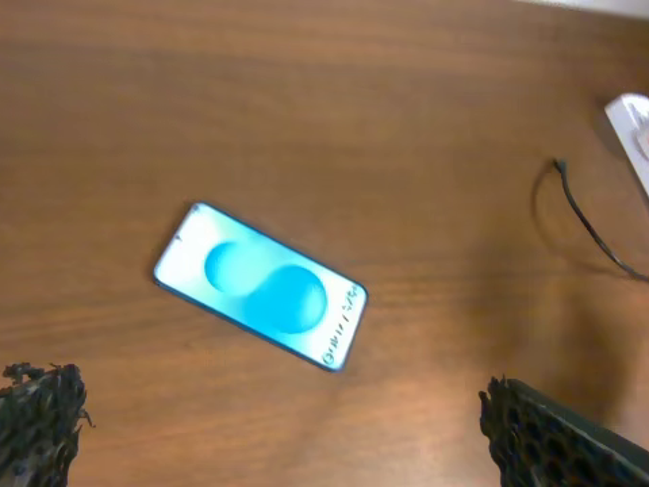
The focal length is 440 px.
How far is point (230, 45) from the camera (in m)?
0.44
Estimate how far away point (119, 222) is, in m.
0.33
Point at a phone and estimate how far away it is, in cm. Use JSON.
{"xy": [238, 272], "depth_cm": 33.6}
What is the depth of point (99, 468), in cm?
27.0
